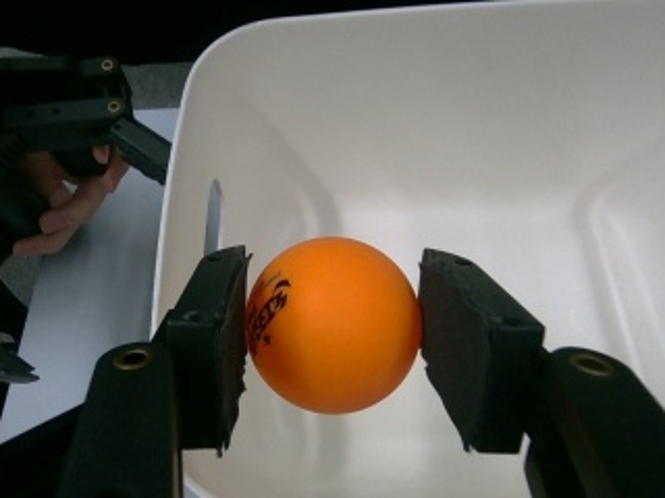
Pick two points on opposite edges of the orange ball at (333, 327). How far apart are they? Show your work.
Real span ≈ 3.5 cm
Edge pixels: (333, 237), (333, 413)
Apparent span = 413 - 237 = 176 px
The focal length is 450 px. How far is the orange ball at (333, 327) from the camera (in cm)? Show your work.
Depth = focal length * real span / apparent span = 450 * 3.5 / 176 = 8.9 cm
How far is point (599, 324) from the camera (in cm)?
26.4
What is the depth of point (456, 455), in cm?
24.6
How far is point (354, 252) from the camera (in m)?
0.091
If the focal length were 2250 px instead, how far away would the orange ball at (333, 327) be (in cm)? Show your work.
Depth = focal length * real span / apparent span = 2250 * 3.5 / 176 = 44.7 cm
